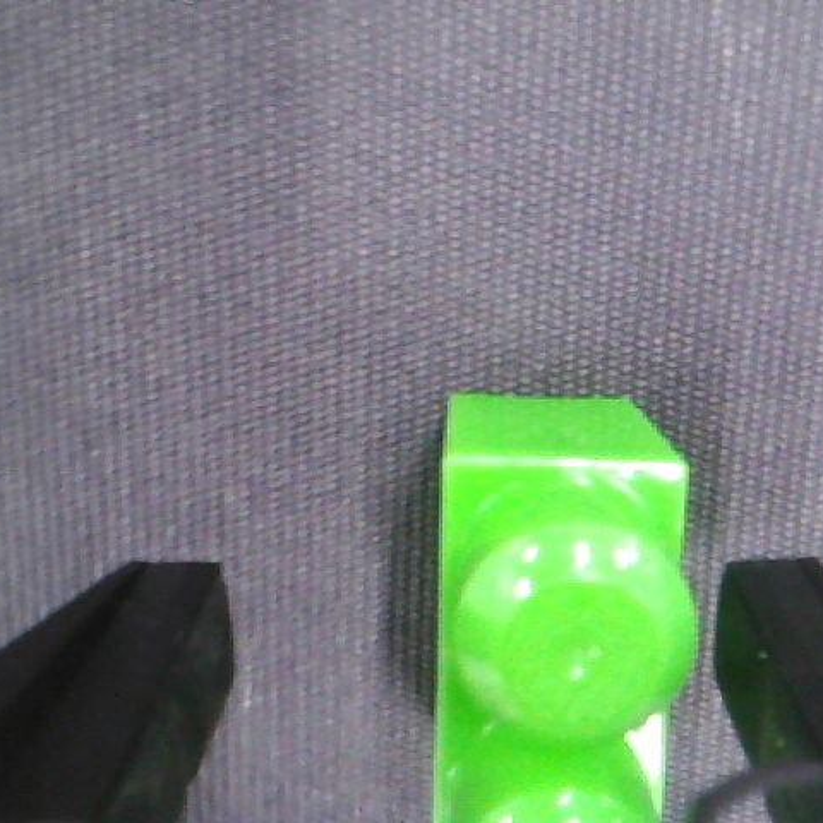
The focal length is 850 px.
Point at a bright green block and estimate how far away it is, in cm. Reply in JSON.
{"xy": [566, 609], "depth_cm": 9.2}
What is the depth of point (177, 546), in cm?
14.5
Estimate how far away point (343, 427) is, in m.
0.141
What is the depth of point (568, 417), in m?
0.129
